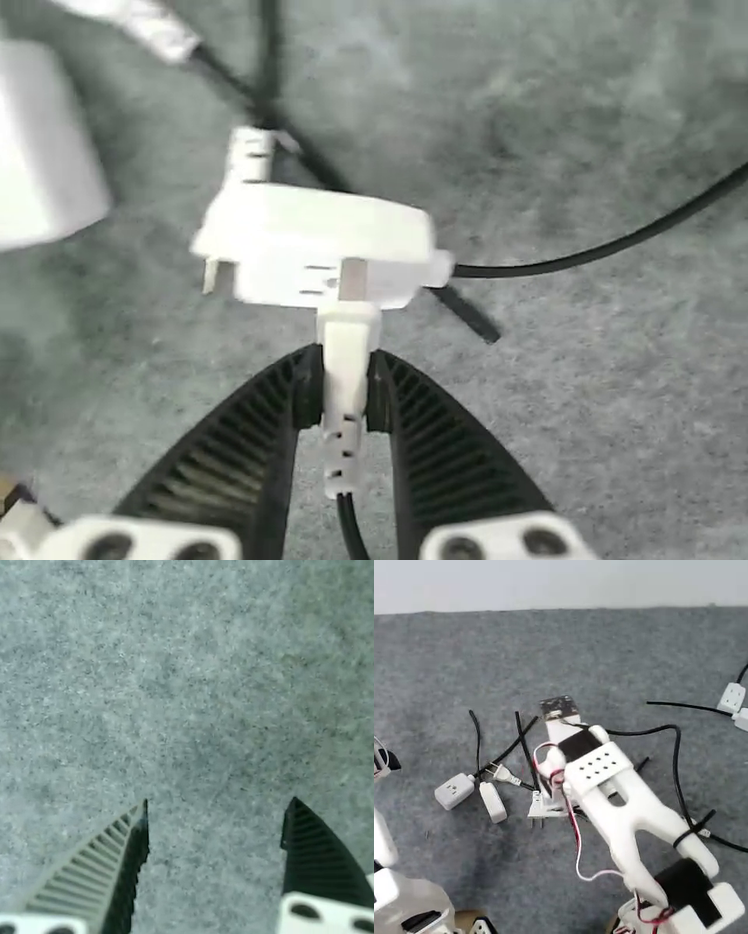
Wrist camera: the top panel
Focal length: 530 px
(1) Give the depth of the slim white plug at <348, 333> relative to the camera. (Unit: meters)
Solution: It's about 0.127 meters away.
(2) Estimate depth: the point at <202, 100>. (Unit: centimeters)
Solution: Maybe 15.0 centimeters.
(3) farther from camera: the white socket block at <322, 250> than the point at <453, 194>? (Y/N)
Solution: N
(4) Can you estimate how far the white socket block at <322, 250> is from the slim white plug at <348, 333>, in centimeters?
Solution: I'd say 2.1 centimeters.
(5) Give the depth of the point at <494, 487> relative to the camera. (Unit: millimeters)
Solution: The point at <494, 487> sits about 87 millimeters away.
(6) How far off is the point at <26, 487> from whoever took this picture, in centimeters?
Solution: Looks like 20.7 centimeters.
